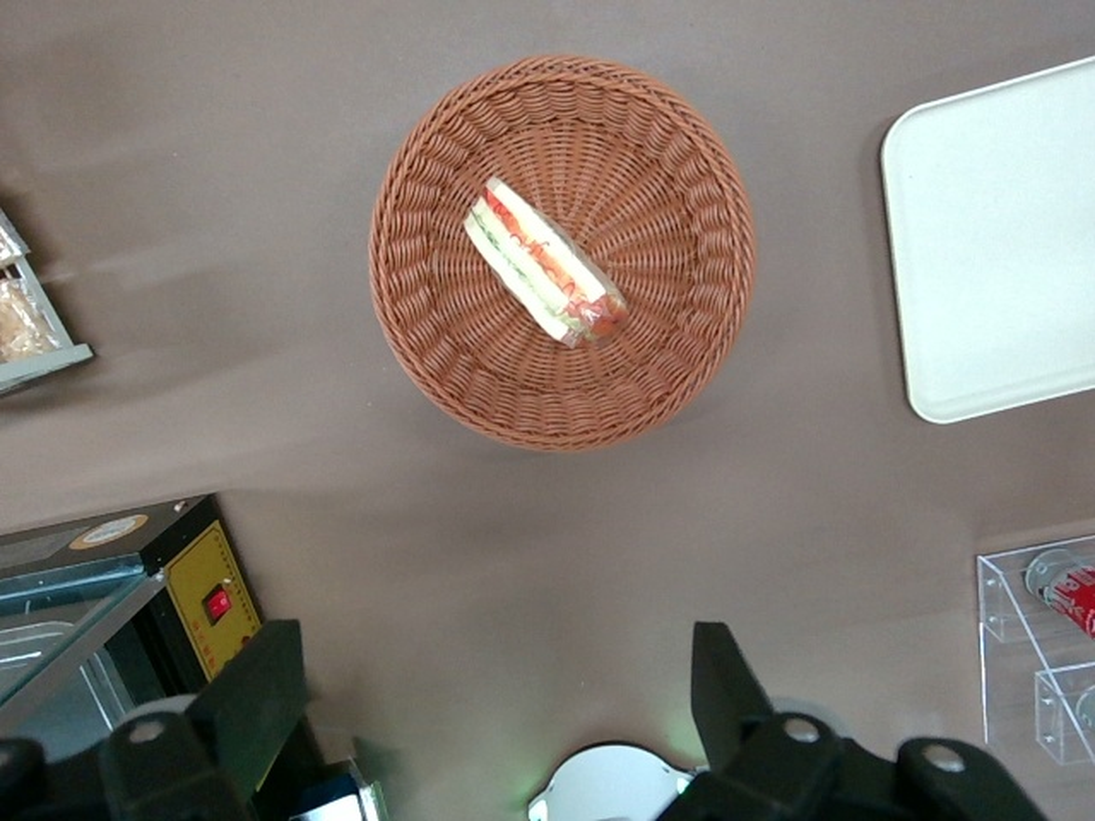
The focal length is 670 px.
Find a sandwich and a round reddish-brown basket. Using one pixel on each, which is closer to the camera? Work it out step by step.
Sandwich: at (544, 264), depth ~ 45.8 cm
Round reddish-brown basket: at (430, 224), depth ~ 53.4 cm
Depths: 45.8 < 53.4
Closer: sandwich
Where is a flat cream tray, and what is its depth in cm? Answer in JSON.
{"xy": [1001, 240], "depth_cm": 54.3}
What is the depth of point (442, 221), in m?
0.535
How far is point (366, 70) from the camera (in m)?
0.514
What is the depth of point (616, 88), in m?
0.460
